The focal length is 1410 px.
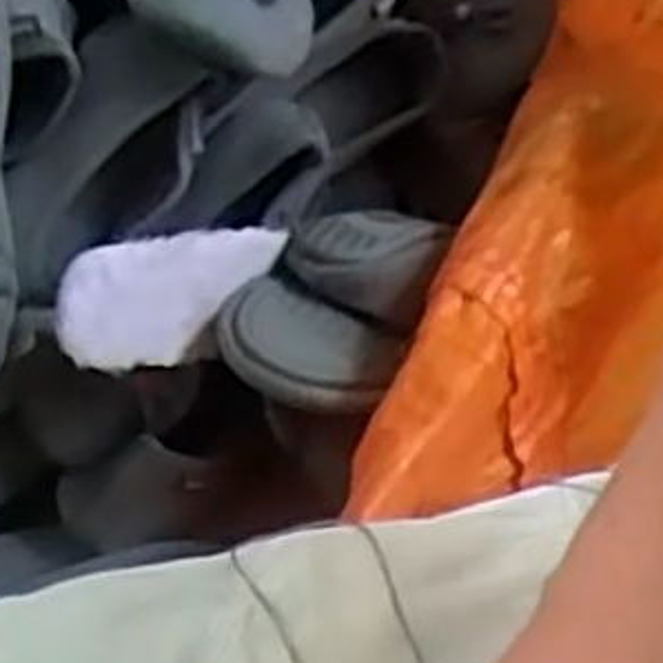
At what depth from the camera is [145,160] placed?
757mm

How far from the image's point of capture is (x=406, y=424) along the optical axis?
71.1cm

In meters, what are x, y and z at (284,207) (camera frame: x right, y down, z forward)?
(-0.027, -0.070, 0.821)

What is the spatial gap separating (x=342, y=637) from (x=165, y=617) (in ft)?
0.18

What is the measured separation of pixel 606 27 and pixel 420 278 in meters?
0.28

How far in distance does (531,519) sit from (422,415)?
255 millimetres

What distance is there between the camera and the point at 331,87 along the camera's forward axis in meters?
0.95

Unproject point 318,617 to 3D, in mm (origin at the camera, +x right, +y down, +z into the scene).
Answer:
(-4, 83, 407)

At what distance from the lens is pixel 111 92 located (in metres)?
0.74

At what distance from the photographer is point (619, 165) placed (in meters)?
0.89

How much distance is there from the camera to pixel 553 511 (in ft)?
1.53

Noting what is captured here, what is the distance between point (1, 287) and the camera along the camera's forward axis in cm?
66.0

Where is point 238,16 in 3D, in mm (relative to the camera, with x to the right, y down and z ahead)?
(-48, -157, 731)

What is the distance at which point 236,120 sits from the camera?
2.735 ft

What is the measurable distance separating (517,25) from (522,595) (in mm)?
647

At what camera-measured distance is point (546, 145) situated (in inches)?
33.38

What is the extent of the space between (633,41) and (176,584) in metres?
0.67
